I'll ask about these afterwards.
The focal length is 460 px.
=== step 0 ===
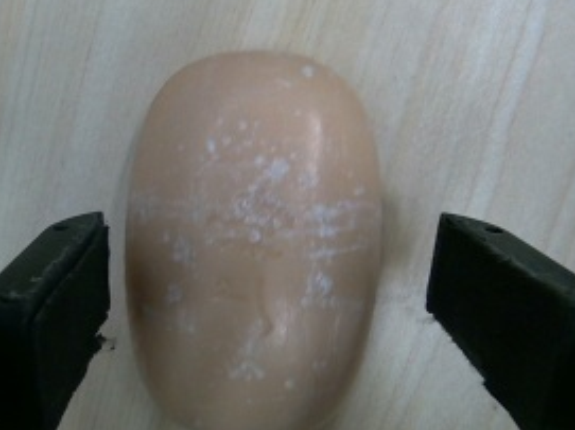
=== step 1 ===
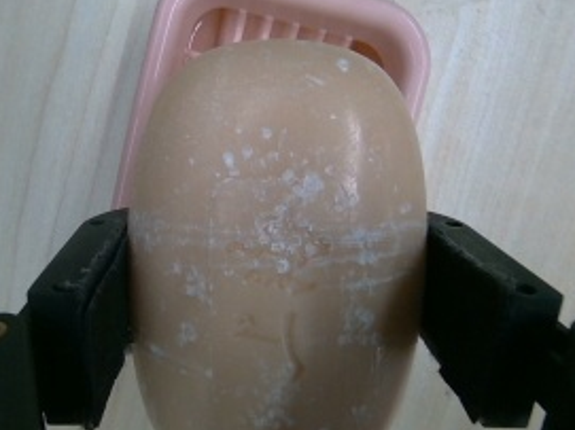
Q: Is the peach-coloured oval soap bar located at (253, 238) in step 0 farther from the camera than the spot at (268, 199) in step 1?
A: Yes.
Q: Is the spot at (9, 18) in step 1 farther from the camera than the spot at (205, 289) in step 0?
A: Yes.
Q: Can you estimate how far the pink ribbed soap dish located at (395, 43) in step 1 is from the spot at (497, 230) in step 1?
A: 9 centimetres.
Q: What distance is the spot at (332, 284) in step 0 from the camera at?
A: 10 centimetres.
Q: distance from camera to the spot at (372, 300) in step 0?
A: 11 centimetres.
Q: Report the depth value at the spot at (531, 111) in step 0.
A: 12 centimetres.
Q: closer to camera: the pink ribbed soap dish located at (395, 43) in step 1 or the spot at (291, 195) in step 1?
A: The spot at (291, 195) in step 1.
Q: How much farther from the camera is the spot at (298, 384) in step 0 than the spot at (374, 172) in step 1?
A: 2 centimetres.
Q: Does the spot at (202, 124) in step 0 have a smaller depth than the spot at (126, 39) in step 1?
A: Yes.
